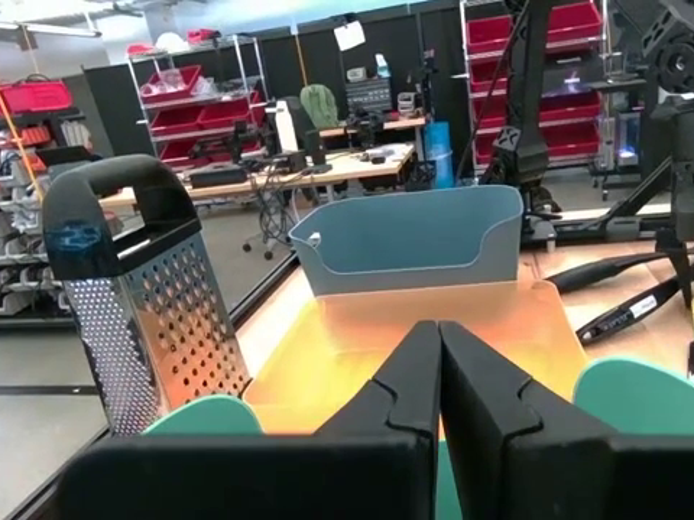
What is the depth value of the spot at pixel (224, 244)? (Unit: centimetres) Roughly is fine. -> Its depth is about 400 cm.
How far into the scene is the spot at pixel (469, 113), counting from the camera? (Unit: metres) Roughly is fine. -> Its depth is about 4.07 m.
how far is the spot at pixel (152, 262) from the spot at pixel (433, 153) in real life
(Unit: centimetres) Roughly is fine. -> ~354 cm
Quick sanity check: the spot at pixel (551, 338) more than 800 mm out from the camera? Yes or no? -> no
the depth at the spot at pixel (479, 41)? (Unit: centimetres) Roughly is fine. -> Approximately 388 cm.
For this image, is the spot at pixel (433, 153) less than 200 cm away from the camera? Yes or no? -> no
